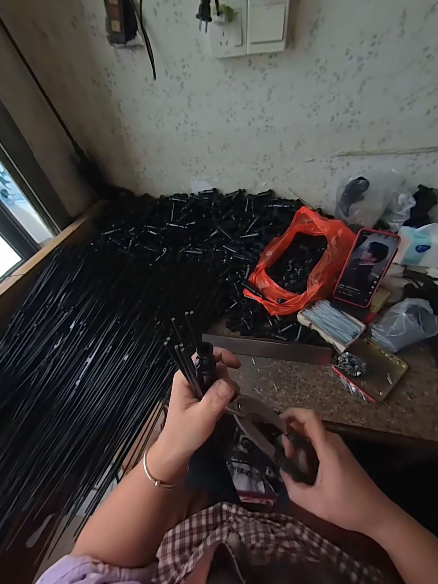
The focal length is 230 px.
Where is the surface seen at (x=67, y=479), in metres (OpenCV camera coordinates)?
(-0.259, 0.320, 0.389)

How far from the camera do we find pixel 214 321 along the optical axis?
0.583 m

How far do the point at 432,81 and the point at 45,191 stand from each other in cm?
106.0

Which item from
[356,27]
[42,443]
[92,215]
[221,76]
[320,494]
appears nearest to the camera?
[320,494]

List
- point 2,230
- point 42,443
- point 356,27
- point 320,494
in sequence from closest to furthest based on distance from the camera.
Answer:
1. point 320,494
2. point 42,443
3. point 356,27
4. point 2,230

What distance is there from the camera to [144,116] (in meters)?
0.697

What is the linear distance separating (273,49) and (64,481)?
3.156 ft

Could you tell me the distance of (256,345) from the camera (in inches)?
20.48

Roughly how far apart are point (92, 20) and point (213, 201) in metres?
0.521

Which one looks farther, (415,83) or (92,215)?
(92,215)

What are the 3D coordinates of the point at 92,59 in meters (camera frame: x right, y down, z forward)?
(-0.354, -0.649, 0.636)

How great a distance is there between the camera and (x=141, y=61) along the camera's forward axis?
611mm

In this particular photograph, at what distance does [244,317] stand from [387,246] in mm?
346

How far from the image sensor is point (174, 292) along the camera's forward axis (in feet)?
2.015

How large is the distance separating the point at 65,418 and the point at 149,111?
2.724 feet

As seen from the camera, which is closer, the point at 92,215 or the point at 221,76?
the point at 221,76

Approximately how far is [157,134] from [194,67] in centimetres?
20.4

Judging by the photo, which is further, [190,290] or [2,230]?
[2,230]

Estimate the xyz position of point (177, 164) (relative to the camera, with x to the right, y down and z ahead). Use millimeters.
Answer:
(-143, -440, 786)

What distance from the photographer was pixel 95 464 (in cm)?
40.4

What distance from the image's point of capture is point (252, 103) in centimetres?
62.6

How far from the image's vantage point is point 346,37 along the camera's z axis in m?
0.511

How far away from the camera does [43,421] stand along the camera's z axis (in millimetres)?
435
